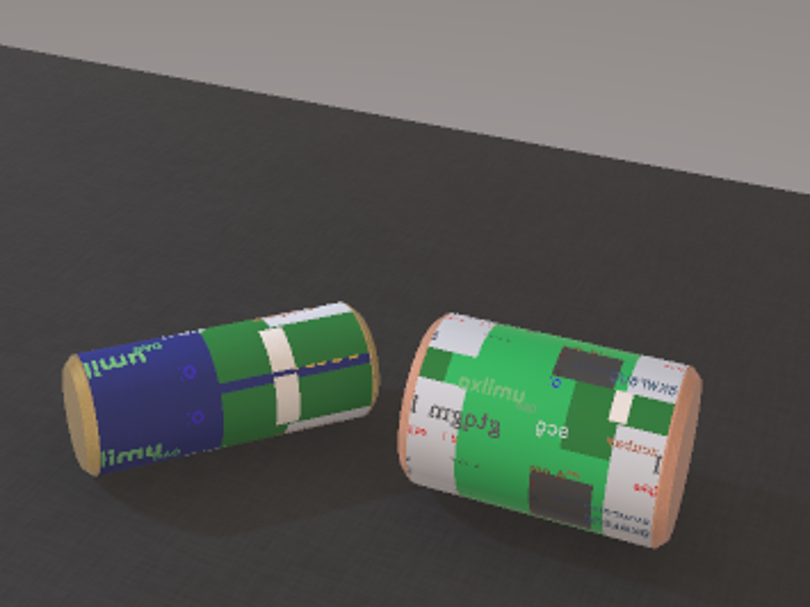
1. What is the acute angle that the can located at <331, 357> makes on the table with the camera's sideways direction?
Approx. 25 degrees.
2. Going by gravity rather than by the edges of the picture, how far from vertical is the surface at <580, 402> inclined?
Approx. 54 degrees.
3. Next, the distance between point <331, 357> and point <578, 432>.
Approx. 12cm.
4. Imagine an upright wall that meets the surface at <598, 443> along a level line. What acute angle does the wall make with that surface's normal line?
Approx. 58 degrees.
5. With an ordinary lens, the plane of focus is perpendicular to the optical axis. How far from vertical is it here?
Approx. 30 degrees.
